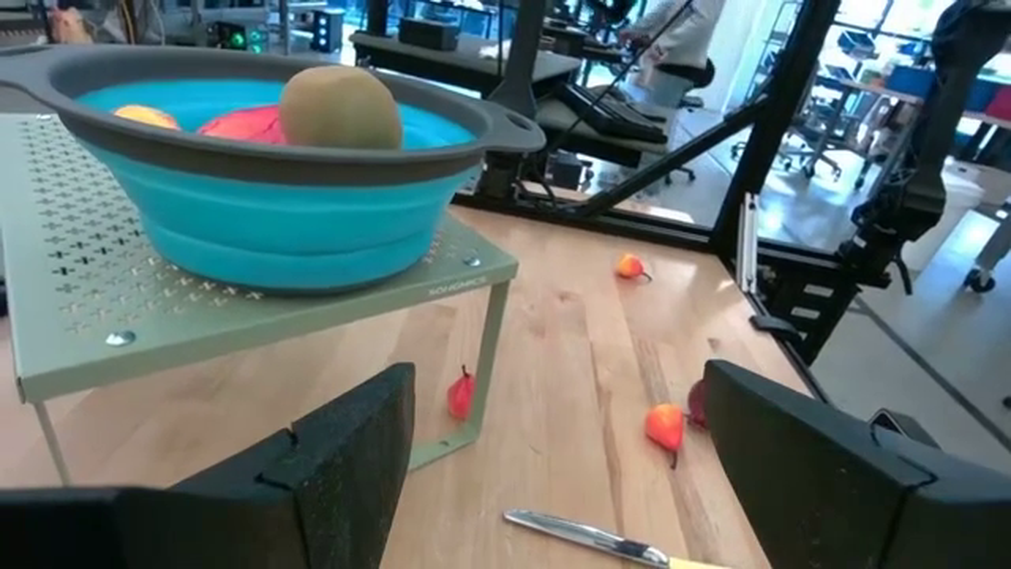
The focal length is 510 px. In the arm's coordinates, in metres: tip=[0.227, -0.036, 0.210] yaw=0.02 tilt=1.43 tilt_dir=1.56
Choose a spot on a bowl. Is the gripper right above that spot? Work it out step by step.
Bowl: at (296, 220)
Spot straight below the gripper: below the image
Error right in the image ≈ -0.090 m
Error up in the image ≈ 0.097 m
Image right, in the arm's axes = (cos(yaw), sin(yaw)) = (cos(0.02), sin(0.02)) = (1.000, 0.020)
Image up, in the arm's axes = (-sin(yaw), cos(yaw)) = (-0.020, 1.000)
Move = error right × image right + error up × image up = -0.090 × (1.000, 0.020) + 0.097 × (-0.020, 1.000) = (-0.092, 0.095) m
Goal = tip + move = (0.227, -0.036) + (-0.092, 0.095) = (0.135, 0.059) m
Distance to move = √((-0.092)² + 0.095²) = 0.132 m
Lined up (within 0.02 m)? 0.132 ≥ 0.02, so no
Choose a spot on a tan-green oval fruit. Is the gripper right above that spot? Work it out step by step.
Tan-green oval fruit: at (338, 109)
Spot straight below the gripper: below the image
Error right in the image ≈ -0.087 m
Error up in the image ≈ 0.140 m
Image right, in the arm's axes = (cos(yaw), sin(yaw)) = (cos(0.02), sin(0.02)) = (1.000, 0.020)
Image up, in the arm's axes = (-sin(yaw), cos(yaw)) = (-0.020, 1.000)
Move = error right × image right + error up × image up = -0.087 × (1.000, 0.020) + 0.140 × (-0.020, 1.000) = (-0.090, 0.138) m
Goal = tip + move = (0.227, -0.036) + (-0.090, 0.138) = (0.137, 0.102) m
Distance to move = √((-0.090)² + 0.138²) = 0.165 m
Lined up (within 0.02 m)? 0.165 ≥ 0.02, so no
